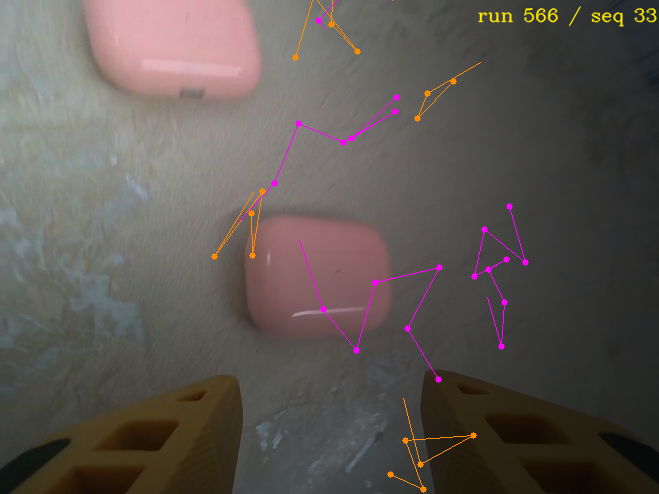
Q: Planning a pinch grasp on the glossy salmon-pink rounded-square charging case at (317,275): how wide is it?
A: roughly 0.057m
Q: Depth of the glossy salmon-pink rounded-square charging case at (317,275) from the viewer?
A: roughly 0.143m
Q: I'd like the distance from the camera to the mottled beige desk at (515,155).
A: roughly 0.268m
